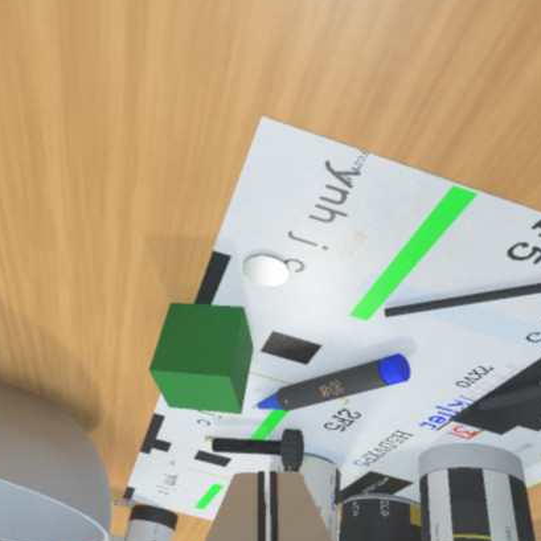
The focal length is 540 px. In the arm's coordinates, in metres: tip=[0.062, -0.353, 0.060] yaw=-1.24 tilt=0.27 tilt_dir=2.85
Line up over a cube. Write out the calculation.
Cube: pixel (204, 357)
Where the gripper would land: (308, 178)
Offset right in the picture ≈ -0.039 m
Offset up in the picture ≈ -0.087 m
Picture right, in the arm's axes = (cos(yaw), sin(yaw)) = (cos(-1.24), sin(-1.24)) = (0.325, -0.946)
Picture up, in the arm's axes = (-sin(yaw), cos(yaw)) = (0.946, 0.325)
Move = offset right * picture right + offset up * picture up = -0.039 * (0.325, -0.946) + (-0.087) * (0.946, 0.325) = (-0.095, 0.009) m
Goal = tip + move = (0.062, -0.353) + (-0.095, 0.009) = (-0.033, -0.344) m
Length of the move = sqrt((-0.095)^2 + 0.009^2) = 0.095 m
Lined up already (within 0.02 m)? 0.095 >= 0.02, so no
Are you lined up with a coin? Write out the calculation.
Coin: pixel (265, 269)
Where the gripper would land: (308, 178)
Offset right in the picture ≈ -0.016 m
Offset up in the picture ≈ -0.053 m
Picture right, in the arm's axes = (cos(yaw), sin(yaw)) = (cos(-1.24), sin(-1.24)) = (0.325, -0.946)
Picture up, in the arm's axes = (-sin(yaw), cos(yaw)) = (0.946, 0.325)
Move = offset right * picture right + offset up * picture up = -0.016 * (0.325, -0.946) + (-0.053) * (0.946, 0.325) = (-0.055, -0.002) m
Goal = tip + move = (0.062, -0.353) + (-0.055, -0.002) = (0.007, -0.355) m
Length of the move = sqrt((-0.055)^2 + (-0.002)^2) = 0.055 m
Lined up (within 0.02 m)? 0.055 >= 0.02, so no
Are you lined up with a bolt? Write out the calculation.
Bolt: pixel (283, 447)
Where the gripper would land: (308, 178)
Offset right in the picture ≈ -0.003 m
Offset up in the picture ≈ -0.214 m
Picture right, in the arm's axes = (cos(yaw), sin(yaw)) = (cos(-1.24), sin(-1.24)) = (0.325, -0.946)
Picture up, in the arm's axes = (-sin(yaw), cos(yaw)) = (0.946, 0.325)
Move = offset right * picture right + offset up * picture up = -0.003 * (0.325, -0.946) + (-0.214) * (0.946, 0.325) = (-0.203, -0.067) m
Goal = tip + move = (0.062, -0.353) + (-0.203, -0.067) = (-0.141, -0.420) m
Length of the move = sqrt((-0.203)^2 + (-0.067)^2) = 0.214 m
Lined up (within 0.02 m)? 0.214 >= 0.02, so no
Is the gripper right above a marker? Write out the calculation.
Marker: pixel (339, 384)
Where the gripper would land: (308, 178)
Offset right in the picture ≈ 0.024 m
Offset up in the picture ≈ -0.131 m
Picture right, in the arm's axes = (cos(yaw), sin(yaw)) = (cos(-1.24), sin(-1.24)) = (0.325, -0.946)
Picture up, in the arm's axes = (-sin(yaw), cos(yaw)) = (0.946, 0.325)
Move = offset right * picture right + offset up * picture up = 0.024 * (0.325, -0.946) + (-0.131) * (0.946, 0.325) = (-0.116, -0.065) m
Goal = tip + move = (0.062, -0.353) + (-0.116, -0.065) = (-0.054, -0.418) m
Length of the move = sqrt((-0.116)^2 + (-0.065)^2) = 0.133 m
Lined up (within 0.02 m)? 0.133 >= 0.02, so no
